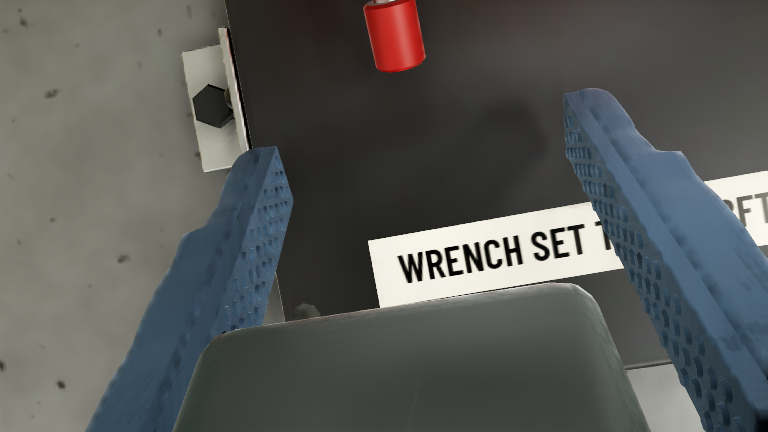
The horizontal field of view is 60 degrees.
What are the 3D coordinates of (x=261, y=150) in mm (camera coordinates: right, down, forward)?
(-31, -16, 165)

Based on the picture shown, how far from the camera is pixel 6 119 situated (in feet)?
0.74

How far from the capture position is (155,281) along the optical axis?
0.22 m

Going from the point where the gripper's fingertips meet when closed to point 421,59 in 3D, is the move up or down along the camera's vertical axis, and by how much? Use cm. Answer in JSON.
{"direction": "up", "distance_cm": 2.1}

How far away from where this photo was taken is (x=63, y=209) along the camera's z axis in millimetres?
224

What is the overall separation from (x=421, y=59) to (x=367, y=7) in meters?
0.02

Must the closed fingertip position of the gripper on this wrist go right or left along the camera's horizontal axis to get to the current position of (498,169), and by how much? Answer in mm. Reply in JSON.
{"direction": "right", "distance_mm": 23}

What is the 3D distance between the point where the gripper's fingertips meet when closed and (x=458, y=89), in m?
0.03

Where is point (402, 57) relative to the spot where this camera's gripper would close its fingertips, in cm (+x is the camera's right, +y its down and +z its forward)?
(-0.5, -2.1, -1.1)

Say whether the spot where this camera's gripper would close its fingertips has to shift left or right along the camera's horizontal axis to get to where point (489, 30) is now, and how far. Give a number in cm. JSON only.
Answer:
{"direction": "right", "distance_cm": 2.0}

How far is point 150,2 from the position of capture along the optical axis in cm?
21.7

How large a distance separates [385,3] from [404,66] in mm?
15

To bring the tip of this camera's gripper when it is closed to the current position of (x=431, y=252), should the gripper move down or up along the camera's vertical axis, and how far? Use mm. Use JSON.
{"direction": "down", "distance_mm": 27}

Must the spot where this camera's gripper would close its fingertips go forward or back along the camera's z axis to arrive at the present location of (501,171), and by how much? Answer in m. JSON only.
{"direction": "forward", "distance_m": 0.021}

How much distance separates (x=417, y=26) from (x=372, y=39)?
0.01m

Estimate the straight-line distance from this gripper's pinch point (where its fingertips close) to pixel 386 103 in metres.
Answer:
0.03

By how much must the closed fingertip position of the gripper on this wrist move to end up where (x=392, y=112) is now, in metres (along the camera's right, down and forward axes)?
(-0.007, -0.013, 0.023)

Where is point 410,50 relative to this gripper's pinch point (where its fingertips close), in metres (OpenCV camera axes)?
(-0.003, -0.022, -0.012)

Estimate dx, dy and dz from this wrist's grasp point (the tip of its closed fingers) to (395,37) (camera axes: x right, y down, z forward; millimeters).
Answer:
(-7, -25, -14)

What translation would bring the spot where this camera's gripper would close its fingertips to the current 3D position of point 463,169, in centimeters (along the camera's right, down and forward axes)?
(1.3, 0.4, 2.2)
